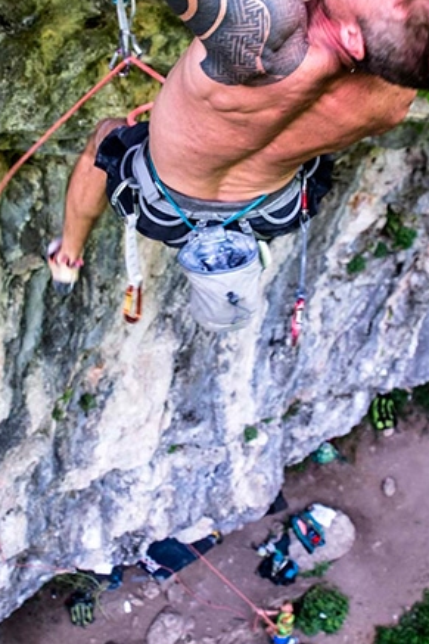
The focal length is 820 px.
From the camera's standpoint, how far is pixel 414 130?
592 cm

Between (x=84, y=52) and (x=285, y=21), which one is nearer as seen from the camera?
(x=285, y=21)

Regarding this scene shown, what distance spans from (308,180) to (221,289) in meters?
0.60

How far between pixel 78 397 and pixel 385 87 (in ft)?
13.1

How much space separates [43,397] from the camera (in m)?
5.65

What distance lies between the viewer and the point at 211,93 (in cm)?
255

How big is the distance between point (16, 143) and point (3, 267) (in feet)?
2.79

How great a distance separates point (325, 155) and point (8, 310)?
2.28 m

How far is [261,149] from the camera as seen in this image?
9.46ft

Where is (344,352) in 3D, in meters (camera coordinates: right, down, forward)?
(1.28, 0.28, 8.41)

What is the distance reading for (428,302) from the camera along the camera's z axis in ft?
28.8

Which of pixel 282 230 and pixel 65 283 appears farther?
pixel 65 283

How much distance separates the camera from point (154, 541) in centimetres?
832

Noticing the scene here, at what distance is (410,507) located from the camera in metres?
10.4

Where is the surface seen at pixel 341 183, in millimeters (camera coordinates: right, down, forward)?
(930, -1033, 6067)

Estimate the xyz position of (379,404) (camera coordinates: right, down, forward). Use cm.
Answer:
(200, 96, 1043)

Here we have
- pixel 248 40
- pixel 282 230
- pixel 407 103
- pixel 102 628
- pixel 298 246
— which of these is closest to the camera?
pixel 248 40

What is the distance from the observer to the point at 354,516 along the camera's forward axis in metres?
10.3

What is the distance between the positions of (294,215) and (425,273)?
16.8 feet

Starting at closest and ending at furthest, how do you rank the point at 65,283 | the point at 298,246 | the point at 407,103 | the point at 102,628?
the point at 407,103
the point at 65,283
the point at 298,246
the point at 102,628

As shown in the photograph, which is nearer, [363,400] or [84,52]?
[84,52]

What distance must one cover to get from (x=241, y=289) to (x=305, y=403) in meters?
5.35

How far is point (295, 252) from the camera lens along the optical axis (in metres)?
6.08
